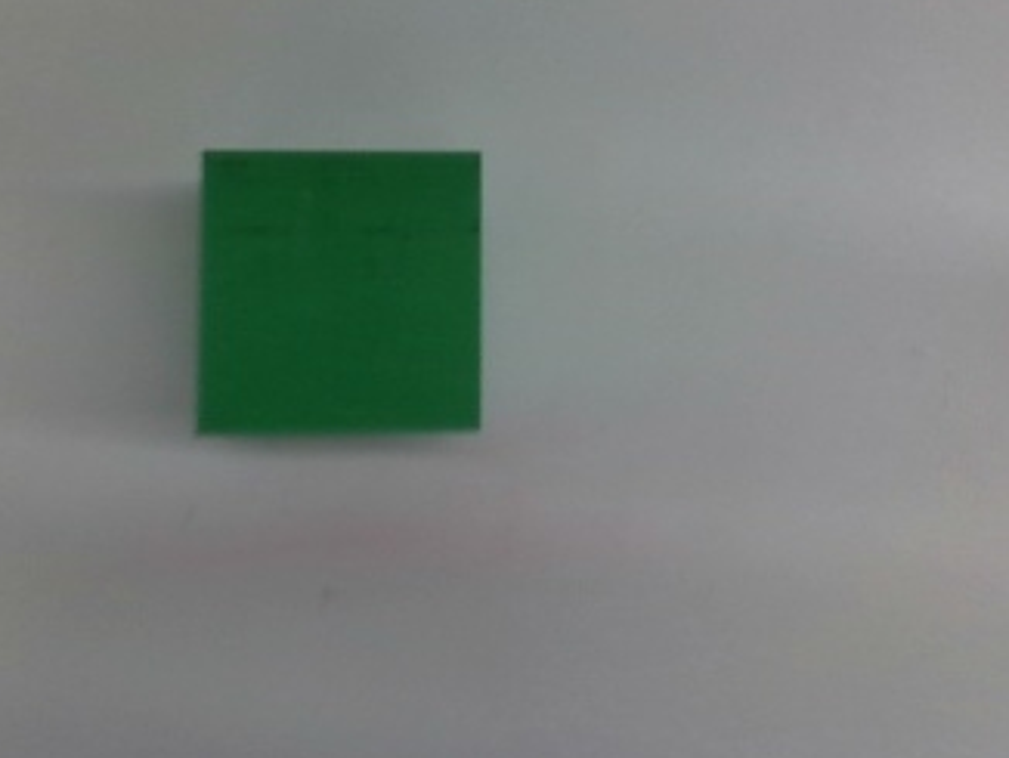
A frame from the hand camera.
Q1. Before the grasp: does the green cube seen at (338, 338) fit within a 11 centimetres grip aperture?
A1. Yes.

